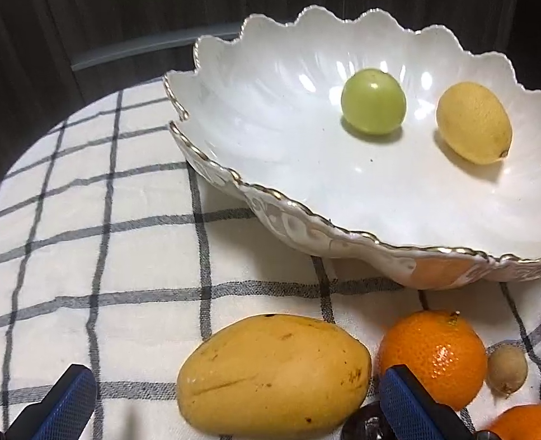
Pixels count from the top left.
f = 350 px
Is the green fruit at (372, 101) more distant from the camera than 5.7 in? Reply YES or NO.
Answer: YES
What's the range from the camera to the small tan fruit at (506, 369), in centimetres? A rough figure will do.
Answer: 12 cm
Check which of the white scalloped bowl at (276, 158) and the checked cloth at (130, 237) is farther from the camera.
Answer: The white scalloped bowl
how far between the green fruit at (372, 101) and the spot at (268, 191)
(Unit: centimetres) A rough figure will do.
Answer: 15 cm
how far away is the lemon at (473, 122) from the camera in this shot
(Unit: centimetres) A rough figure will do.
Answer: 20 cm
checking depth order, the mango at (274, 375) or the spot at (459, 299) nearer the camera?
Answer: The mango at (274, 375)
